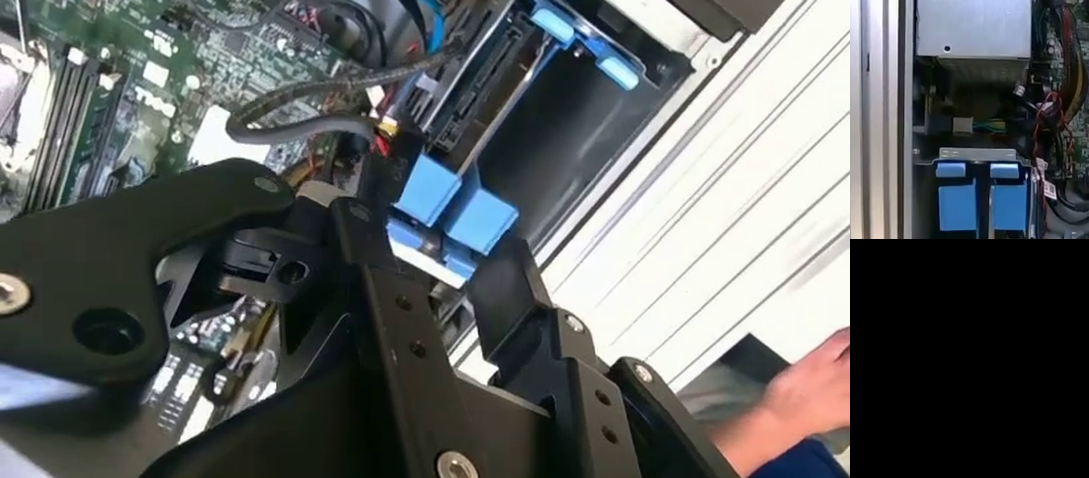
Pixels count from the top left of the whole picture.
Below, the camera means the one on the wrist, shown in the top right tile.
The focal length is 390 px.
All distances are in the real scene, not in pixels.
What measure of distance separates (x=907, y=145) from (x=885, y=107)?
0.181m

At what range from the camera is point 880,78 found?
390 millimetres

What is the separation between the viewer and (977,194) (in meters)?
0.229

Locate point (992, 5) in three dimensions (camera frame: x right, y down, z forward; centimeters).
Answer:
(1.3, -6.2, 22.1)

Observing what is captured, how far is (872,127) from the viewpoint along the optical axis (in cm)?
38.7

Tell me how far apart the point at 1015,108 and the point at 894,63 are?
0.414 feet

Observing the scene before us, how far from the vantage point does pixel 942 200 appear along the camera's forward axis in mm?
224

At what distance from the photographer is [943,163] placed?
0.226 meters

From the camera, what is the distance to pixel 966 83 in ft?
1.040

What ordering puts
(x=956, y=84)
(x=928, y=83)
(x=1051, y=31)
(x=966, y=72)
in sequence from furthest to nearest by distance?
(x=1051, y=31), (x=956, y=84), (x=966, y=72), (x=928, y=83)

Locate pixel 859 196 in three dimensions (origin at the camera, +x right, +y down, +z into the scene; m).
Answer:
(-0.106, 0.074, 0.381)

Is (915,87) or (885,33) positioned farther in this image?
(885,33)

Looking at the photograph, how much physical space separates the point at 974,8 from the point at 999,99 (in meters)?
0.148

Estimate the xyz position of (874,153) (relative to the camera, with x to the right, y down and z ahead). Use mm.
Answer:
(-90, 33, 385)

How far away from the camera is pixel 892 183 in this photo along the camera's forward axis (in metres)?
0.381

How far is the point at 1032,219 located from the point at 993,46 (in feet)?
0.385

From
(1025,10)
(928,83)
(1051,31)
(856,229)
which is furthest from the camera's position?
(856,229)

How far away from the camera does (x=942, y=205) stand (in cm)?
22.3

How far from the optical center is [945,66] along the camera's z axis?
0.819 ft

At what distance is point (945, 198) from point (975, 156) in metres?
0.030

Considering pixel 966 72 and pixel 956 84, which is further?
pixel 956 84

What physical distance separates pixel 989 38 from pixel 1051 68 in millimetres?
152

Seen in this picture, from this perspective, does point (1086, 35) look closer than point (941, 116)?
No
